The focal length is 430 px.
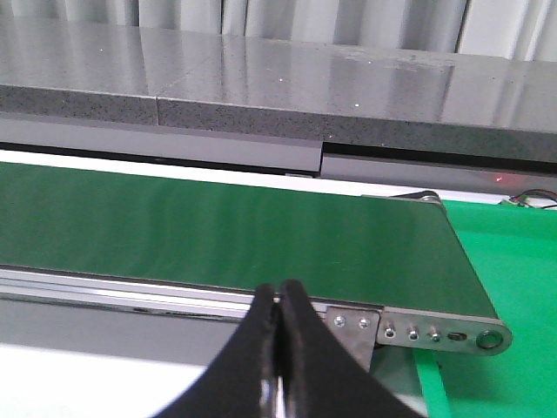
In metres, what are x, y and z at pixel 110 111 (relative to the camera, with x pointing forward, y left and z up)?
(0.566, 0.217, 0.115)

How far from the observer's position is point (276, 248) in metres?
0.320

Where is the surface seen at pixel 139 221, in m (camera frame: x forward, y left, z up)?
(0.343, 0.109, -0.018)

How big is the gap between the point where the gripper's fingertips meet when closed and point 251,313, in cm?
2.5

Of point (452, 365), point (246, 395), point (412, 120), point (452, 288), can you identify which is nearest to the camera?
point (246, 395)

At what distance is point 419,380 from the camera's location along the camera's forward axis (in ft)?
0.909

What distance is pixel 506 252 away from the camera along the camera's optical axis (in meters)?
0.461

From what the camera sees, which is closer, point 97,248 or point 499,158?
point 97,248

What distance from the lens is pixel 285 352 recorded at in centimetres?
9.0

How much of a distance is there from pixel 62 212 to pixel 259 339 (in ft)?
1.029

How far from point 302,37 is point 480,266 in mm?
821

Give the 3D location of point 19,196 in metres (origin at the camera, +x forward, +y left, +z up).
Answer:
(0.366, 0.217, 0.002)

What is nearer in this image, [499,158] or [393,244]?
[393,244]

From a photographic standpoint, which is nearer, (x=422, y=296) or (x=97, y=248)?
(x=422, y=296)

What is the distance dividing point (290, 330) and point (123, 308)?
9.79 inches

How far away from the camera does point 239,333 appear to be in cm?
8.6

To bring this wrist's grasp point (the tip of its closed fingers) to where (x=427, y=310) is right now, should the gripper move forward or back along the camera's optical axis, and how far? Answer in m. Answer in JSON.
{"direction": "forward", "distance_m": 0.155}

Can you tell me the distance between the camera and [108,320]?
0.343m

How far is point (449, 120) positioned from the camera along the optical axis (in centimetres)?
55.4

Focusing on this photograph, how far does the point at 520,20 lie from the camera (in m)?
1.025

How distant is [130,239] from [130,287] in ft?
0.158

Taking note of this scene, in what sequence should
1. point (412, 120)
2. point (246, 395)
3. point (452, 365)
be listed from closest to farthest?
point (246, 395)
point (452, 365)
point (412, 120)

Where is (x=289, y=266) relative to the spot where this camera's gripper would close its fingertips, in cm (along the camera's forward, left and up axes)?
(18.6, -0.7, -1.6)

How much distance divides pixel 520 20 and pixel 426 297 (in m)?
1.010

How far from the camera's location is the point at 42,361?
30.4 cm

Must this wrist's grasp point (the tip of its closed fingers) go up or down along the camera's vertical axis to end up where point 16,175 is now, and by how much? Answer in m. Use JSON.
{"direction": "up", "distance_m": 0.054}
